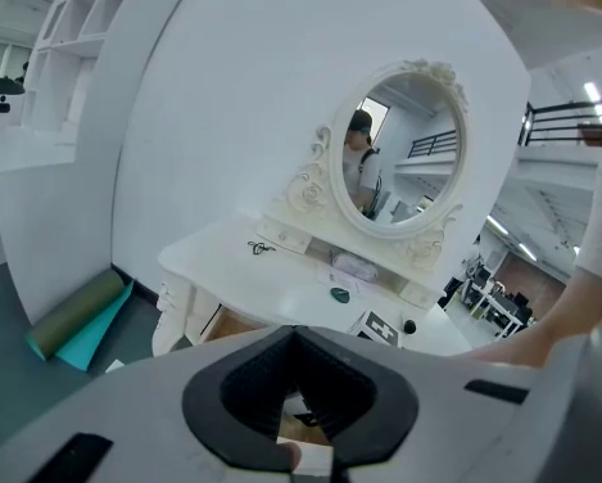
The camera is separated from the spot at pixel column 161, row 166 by 69 centimeters.
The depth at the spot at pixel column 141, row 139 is 65 centimeters.
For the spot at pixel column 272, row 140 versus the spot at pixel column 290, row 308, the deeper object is the spot at pixel column 272, row 140.
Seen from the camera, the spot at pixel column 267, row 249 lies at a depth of 55 centimeters.
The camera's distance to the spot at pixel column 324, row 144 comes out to 61 centimeters.
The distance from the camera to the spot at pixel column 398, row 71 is 50 centimeters.
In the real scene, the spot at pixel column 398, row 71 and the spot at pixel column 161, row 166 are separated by 101 centimeters, point to point.
